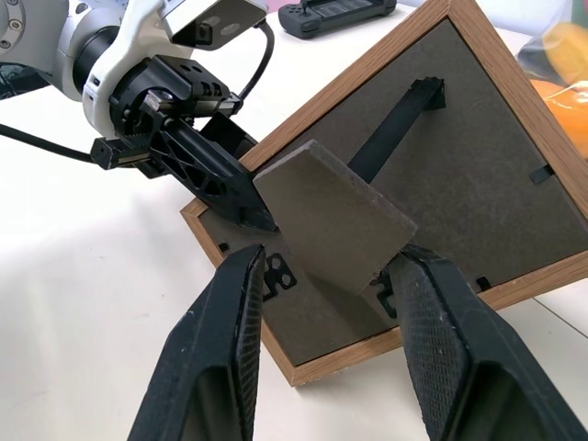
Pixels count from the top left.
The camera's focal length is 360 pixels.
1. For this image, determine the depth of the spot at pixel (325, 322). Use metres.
0.176
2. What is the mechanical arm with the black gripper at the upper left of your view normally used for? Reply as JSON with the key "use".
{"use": "gripping and moving objects"}
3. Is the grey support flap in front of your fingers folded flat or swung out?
Swung out
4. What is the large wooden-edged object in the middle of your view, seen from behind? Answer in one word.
Frame
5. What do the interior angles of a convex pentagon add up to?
The interior angles of a convex pentagon add up to 540 degrees.
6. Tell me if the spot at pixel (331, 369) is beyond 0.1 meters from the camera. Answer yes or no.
yes
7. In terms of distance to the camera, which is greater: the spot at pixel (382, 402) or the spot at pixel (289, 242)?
spot at pixel (382, 402)
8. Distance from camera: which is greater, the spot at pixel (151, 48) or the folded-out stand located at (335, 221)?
spot at pixel (151, 48)
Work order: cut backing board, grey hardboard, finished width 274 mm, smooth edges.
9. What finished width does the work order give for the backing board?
274 mm
